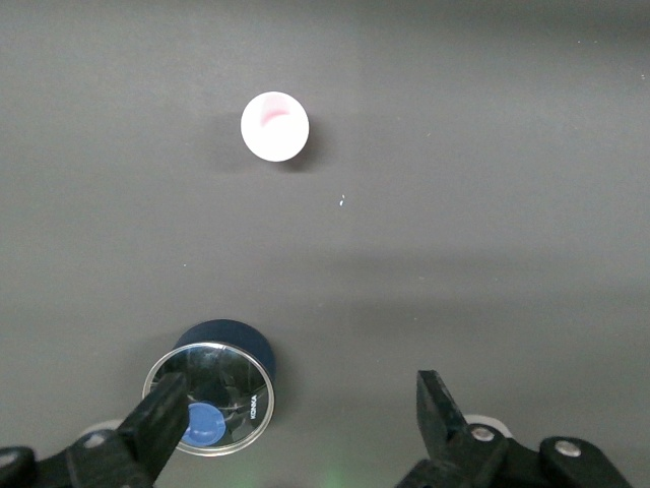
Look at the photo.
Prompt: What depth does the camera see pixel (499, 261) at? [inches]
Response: 23.1 inches

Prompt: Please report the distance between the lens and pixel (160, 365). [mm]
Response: 498 millimetres

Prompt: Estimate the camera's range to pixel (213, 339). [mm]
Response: 530 millimetres

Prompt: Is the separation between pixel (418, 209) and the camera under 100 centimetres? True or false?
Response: true

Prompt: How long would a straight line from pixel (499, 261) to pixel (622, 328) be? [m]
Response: 0.245 metres

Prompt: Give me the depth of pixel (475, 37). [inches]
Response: 20.0 inches

